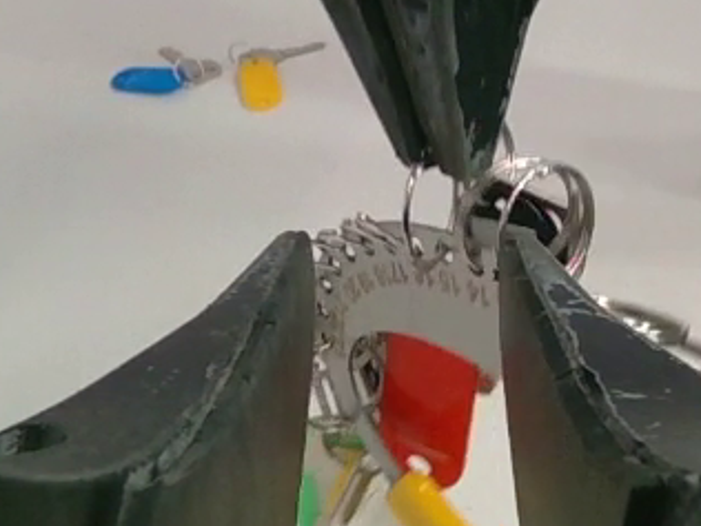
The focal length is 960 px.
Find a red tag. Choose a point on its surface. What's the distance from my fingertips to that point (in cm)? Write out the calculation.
Where the fingertips would meet: at (404, 256), depth ≈ 14.9 cm
Red tag: at (427, 398), depth ≈ 19.7 cm
Forward = object depth - fingertip depth = 19.7 - 14.9 = 4.8 cm
Right of the fingertips ≈ 0.4 cm
Down from the fingertips ≈ 3.5 cm
Total distance = √(forward² + right² + down²) = √(4.8² + 0.4² + 3.5²) = 6.0 cm
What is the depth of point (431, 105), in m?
0.15
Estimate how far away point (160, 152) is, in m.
0.53
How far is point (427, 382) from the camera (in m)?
0.19
